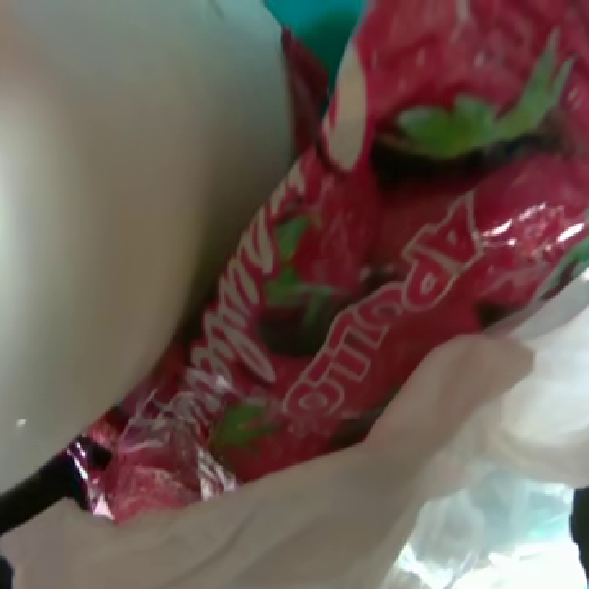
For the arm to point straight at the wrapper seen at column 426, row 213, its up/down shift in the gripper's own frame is 2 inches up.
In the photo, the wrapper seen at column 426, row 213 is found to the right of the gripper.
